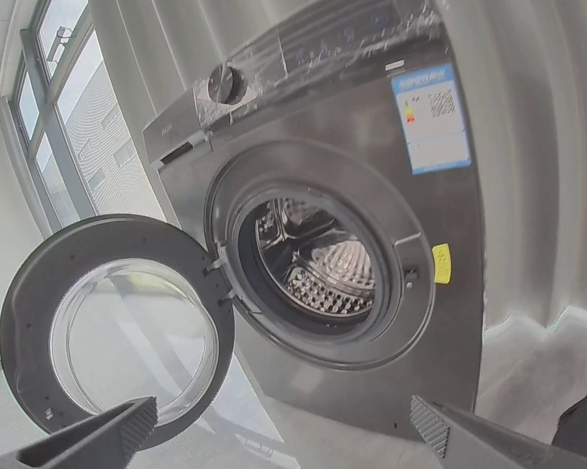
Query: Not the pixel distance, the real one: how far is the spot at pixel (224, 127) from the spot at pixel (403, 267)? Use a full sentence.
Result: The estimated distance from the spot at pixel (403, 267) to the spot at pixel (224, 127) is 346 millimetres.
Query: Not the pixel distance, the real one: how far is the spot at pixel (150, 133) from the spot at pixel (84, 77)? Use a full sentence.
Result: The estimated distance from the spot at pixel (84, 77) to the spot at pixel (150, 133) is 1905 millimetres.
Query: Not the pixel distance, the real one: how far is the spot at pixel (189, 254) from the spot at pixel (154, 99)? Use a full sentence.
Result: The estimated distance from the spot at pixel (154, 99) to the spot at pixel (189, 254) is 827 millimetres.
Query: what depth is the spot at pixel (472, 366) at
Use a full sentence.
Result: The photo places the spot at pixel (472, 366) at a depth of 359 millimetres.
